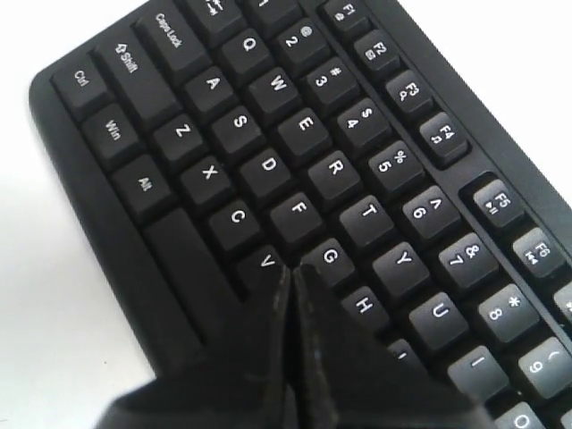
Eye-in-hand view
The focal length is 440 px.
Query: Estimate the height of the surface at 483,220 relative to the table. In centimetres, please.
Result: It's 2 cm up.
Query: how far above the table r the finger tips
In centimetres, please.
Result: I'd estimate 5 cm.
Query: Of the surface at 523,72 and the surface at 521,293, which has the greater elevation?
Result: The surface at 521,293 is higher.
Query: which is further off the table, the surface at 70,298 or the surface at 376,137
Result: It's the surface at 376,137.
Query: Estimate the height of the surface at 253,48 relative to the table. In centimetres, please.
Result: Its height is 2 cm.
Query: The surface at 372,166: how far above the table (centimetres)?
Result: It's 2 cm up.
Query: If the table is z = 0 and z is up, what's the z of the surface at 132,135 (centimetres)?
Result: Its height is 2 cm.
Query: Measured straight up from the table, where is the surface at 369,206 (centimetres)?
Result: Its height is 2 cm.
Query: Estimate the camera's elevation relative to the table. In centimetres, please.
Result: It's 17 cm up.
